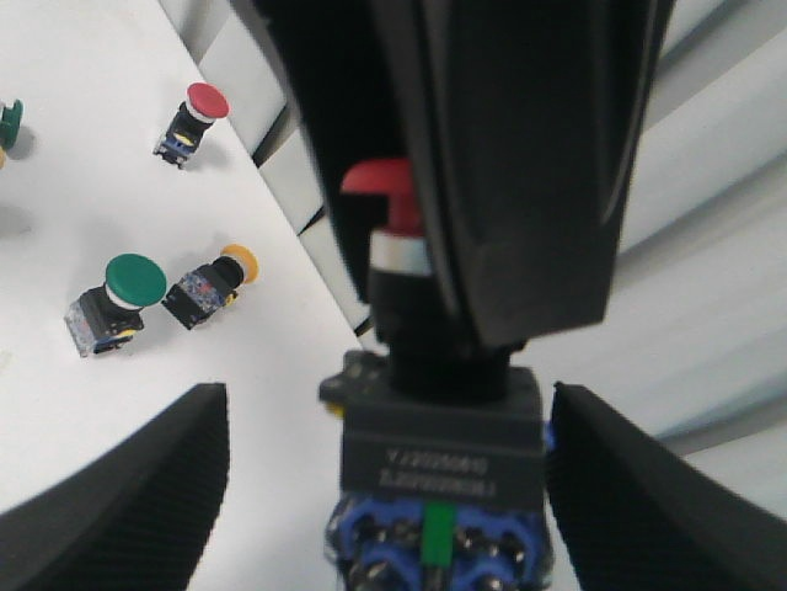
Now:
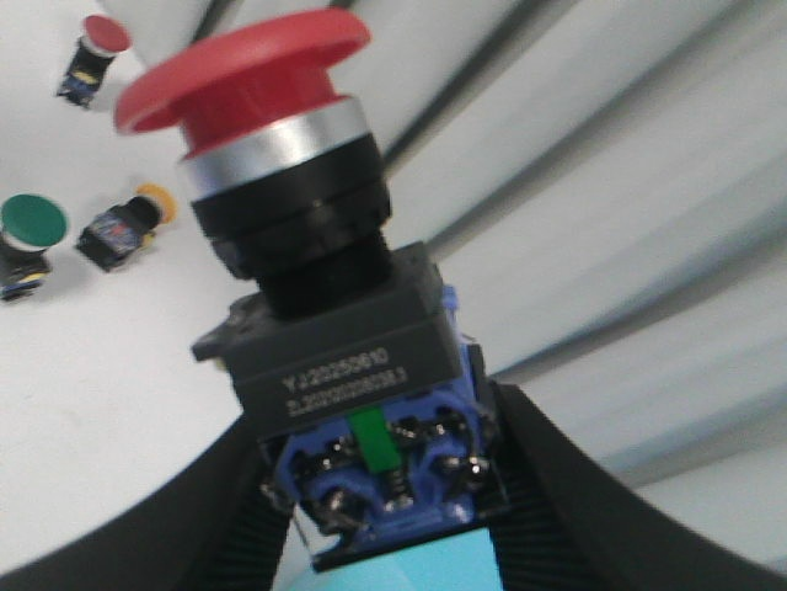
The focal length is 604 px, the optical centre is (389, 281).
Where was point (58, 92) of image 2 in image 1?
[155, 151]
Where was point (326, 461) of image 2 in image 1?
moved
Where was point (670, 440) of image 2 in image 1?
hidden
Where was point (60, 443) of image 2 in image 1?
hidden
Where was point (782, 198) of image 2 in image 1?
out of view
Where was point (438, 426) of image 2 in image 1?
moved
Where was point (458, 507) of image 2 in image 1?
moved
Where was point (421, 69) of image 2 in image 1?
hidden
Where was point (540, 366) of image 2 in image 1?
hidden
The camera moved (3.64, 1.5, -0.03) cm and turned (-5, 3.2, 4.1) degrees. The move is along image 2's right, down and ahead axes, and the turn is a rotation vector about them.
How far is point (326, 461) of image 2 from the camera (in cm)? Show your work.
Same point in image 1: it moved, so can't triangulate
Estimated depth ≈ 8.8 cm
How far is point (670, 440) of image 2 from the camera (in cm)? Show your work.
Same point in image 1: hidden, so can't triangulate
Estimated depth ≈ 48.7 cm
